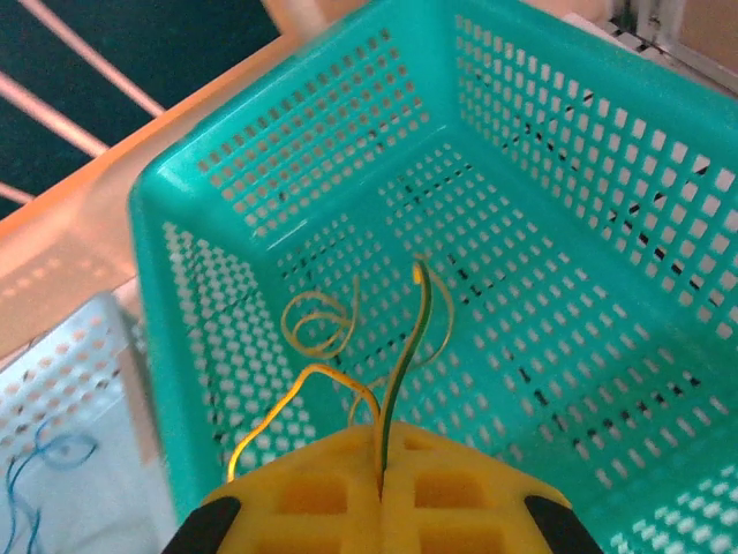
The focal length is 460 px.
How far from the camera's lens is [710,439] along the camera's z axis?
20.2 centimetres

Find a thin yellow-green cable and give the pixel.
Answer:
(411, 346)

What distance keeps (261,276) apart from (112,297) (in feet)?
0.342

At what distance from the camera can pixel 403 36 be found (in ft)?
1.042

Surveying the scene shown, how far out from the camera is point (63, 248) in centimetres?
39.1

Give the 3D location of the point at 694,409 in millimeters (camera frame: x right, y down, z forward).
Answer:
(152, 59, 210)

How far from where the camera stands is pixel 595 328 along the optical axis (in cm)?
24.5

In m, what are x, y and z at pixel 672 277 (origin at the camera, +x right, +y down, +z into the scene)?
(0.150, -0.002, 0.223)

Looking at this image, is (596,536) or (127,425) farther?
(127,425)

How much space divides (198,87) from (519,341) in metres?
0.284

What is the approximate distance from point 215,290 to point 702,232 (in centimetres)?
26.4

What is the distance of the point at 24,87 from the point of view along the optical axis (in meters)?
0.296

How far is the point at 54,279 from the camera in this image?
1.348 feet

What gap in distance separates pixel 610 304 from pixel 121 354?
11.04 inches

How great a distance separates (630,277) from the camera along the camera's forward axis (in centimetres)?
24.8

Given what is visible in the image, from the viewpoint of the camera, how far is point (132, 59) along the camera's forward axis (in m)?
0.304

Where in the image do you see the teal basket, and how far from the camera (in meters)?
(554, 287), 0.266 meters

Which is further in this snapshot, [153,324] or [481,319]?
[481,319]

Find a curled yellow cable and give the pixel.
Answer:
[317,323]

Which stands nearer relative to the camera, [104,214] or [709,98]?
[709,98]
